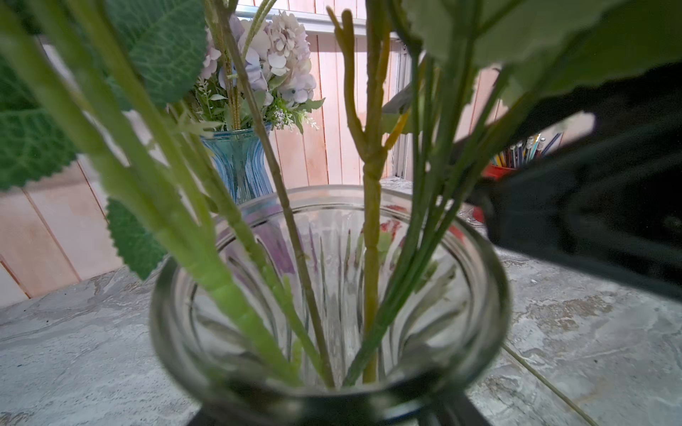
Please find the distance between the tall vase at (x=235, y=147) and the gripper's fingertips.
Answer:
25.5 cm in a straight line.
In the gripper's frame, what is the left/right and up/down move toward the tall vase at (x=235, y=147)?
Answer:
The gripper should go 11.7 cm left and 3.1 cm up.
